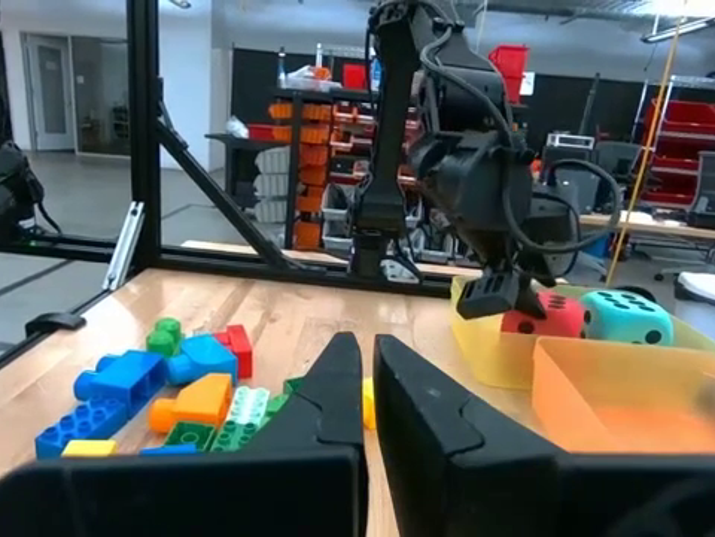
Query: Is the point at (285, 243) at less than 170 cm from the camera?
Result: No
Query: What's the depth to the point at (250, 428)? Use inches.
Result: 14.8
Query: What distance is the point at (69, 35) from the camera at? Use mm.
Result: 4506
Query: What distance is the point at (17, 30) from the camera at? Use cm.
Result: 441.7
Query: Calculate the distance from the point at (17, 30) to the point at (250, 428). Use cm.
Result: 570.6
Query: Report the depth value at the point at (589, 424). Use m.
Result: 0.368
